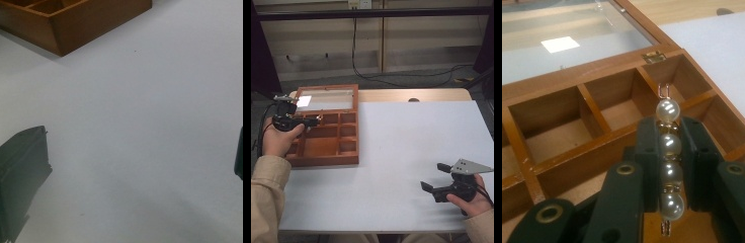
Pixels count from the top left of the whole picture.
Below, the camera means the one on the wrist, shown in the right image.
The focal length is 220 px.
what is distance of the pearl hair clip seen at (670, 158) to the camera
Give it in centimetres. Digits only.
9.3
what is distance of point (725, 87) to the camera
Give it in centimetres. Digits only.
29.8
what is distance of point (734, 173) to the camera
Give it in centimetres. Digits only.
6.5
what is distance of point (698, 194) to the camera
Give it in centimetres. Digits only.
7.6
what is distance of point (733, 135) to the camera
Give it in centimetres. Digits only.
22.2
what is distance of point (669, 71) to the camera
Give it in centimetres. Digits only.
26.2
Give the 3D distance separating the pearl hair clip seen at (670, 158) and point (698, 194). Give it in centimetres. Digits only.
2.1
Estimate how far point (669, 71) lies from point (733, 135) in the physical scene. Give it in centimetres. Digits only.
10.4
